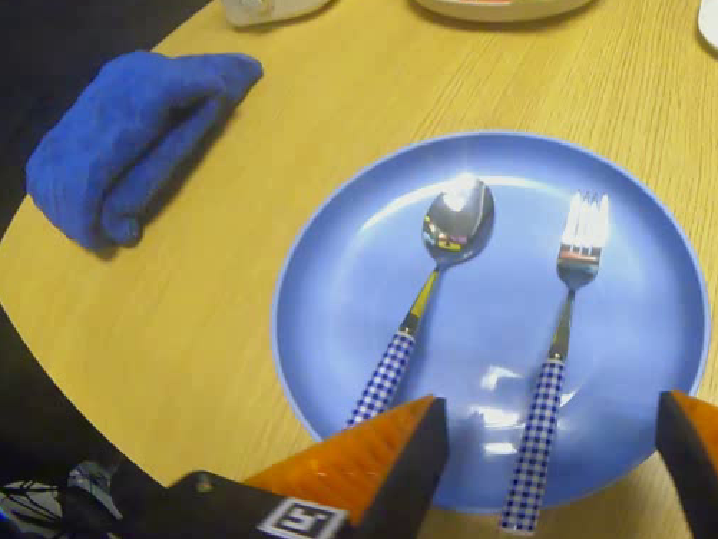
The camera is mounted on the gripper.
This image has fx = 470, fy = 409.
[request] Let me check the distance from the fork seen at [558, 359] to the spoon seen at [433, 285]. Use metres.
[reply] around 0.076m
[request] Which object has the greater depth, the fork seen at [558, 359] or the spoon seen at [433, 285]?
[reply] the spoon
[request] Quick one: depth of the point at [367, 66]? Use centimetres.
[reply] around 35.5cm
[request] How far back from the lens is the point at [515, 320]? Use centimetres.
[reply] around 21.6cm
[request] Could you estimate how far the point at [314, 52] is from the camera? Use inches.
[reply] around 15.3in
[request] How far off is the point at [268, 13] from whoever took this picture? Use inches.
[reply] around 16.6in
